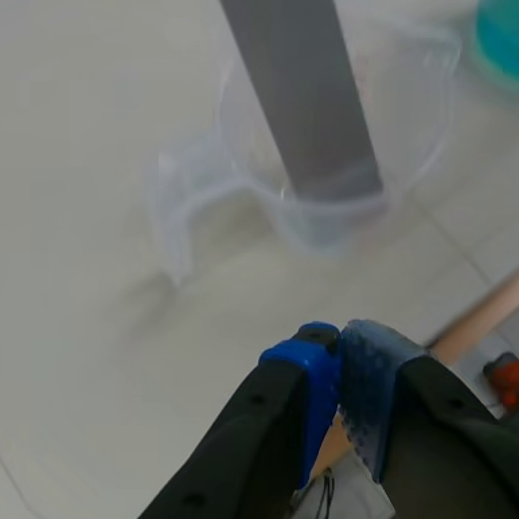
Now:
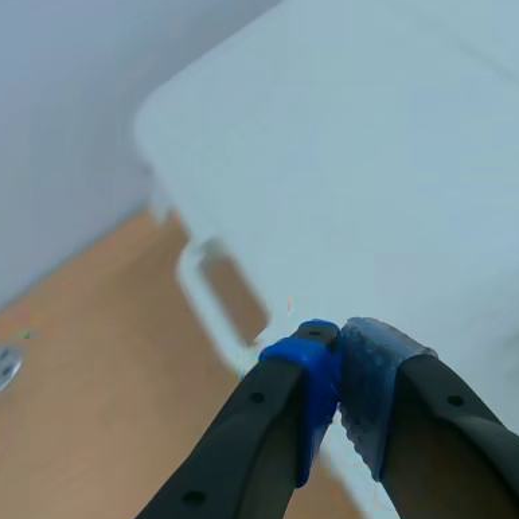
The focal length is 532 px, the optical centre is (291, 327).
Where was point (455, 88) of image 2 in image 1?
out of view
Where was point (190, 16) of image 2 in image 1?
out of view
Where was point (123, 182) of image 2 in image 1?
out of view
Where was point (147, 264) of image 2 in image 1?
out of view
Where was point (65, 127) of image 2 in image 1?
out of view
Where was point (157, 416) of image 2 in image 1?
out of view
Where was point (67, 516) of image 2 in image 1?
out of view
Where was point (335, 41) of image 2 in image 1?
out of view
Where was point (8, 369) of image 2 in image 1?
out of view
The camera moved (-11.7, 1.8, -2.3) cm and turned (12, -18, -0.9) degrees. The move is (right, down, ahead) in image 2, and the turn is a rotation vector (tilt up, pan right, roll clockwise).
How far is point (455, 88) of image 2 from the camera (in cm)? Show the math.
Match in image 1: out of view, so can't triangulate
Depth ≈ 41.2 cm
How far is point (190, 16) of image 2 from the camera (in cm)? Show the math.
Match in image 1: out of view, so can't triangulate
Depth ≈ 62.8 cm
